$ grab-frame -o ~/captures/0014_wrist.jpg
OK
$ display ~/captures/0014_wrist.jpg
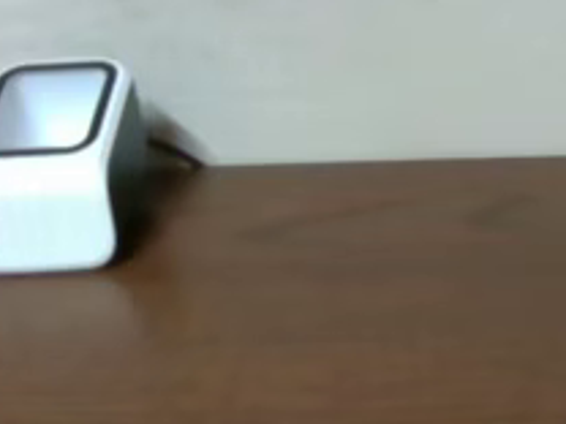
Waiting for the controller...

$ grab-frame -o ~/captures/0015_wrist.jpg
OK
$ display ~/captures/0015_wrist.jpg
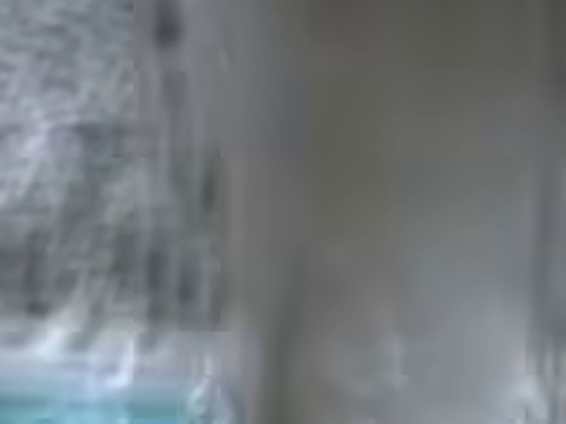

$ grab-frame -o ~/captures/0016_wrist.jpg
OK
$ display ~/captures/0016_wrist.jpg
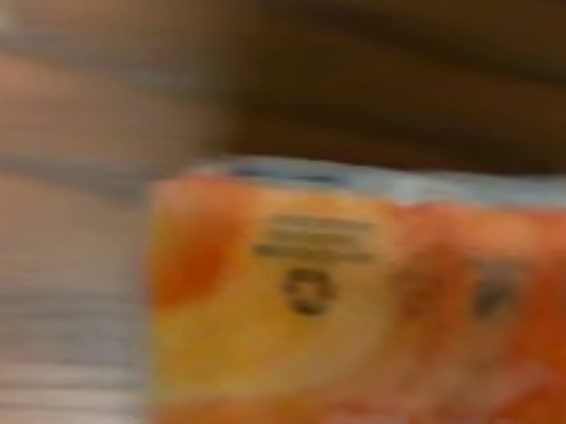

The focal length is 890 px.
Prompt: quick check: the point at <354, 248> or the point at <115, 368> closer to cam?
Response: the point at <354, 248>

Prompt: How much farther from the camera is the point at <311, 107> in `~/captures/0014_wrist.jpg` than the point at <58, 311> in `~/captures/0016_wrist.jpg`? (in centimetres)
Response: 49.6 centimeters

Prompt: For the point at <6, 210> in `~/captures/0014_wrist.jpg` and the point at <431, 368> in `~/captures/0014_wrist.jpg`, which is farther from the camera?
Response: the point at <6, 210> in `~/captures/0014_wrist.jpg`

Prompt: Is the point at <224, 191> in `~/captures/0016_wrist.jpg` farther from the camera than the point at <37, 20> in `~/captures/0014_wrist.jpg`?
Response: no

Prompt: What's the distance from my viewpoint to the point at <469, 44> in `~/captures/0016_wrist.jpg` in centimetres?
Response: 10.9 centimeters

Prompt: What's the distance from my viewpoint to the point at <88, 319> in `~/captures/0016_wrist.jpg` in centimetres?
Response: 12.0 centimeters

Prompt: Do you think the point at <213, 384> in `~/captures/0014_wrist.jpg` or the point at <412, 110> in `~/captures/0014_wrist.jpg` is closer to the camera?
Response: the point at <213, 384> in `~/captures/0014_wrist.jpg`

